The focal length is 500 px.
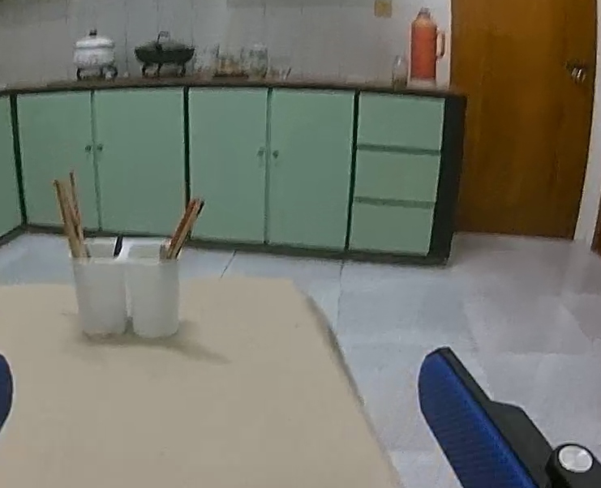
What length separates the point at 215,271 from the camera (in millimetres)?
2121

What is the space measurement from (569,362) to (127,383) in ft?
5.005

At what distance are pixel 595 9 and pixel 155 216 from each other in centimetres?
265.4

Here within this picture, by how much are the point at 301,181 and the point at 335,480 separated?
70.43 inches

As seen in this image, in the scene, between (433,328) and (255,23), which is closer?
(433,328)

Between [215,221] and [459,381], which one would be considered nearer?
[459,381]

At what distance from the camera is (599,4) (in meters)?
2.183

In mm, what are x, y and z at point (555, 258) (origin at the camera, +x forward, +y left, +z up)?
(2424, -1372, -89)

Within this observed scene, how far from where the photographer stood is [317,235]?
2257mm

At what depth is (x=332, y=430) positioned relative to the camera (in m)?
0.532

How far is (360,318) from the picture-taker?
1805mm

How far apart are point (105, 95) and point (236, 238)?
91.5 cm

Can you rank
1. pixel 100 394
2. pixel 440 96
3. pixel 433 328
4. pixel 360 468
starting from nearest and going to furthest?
pixel 360 468 → pixel 100 394 → pixel 433 328 → pixel 440 96

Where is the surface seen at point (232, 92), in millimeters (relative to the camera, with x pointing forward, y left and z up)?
(2058, 282, 652)

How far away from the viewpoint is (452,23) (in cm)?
234.8

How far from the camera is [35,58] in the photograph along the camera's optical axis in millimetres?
2592

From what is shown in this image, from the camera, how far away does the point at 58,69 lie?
2.609 meters

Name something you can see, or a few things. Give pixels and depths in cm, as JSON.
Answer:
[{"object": "beige cloth", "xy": [150, 441], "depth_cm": 48.6}, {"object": "white two-compartment utensil holder", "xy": [116, 296], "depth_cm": 66.0}, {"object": "pale grey tiled floor", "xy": [482, 327], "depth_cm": 177.4}]
